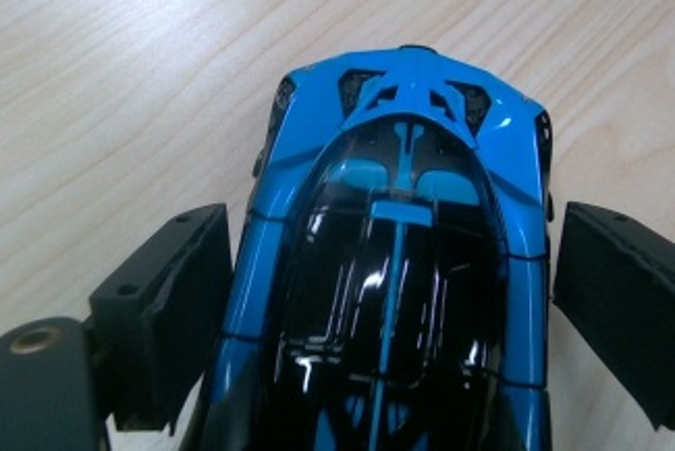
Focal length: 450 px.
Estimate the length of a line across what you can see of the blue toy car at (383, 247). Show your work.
True size: about 5.3 cm
Endpoints: (241, 247), (547, 247)
Apparent size = 547 - 241 = 306 px
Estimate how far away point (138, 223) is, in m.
0.120
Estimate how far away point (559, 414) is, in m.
0.101
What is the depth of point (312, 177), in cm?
8.0
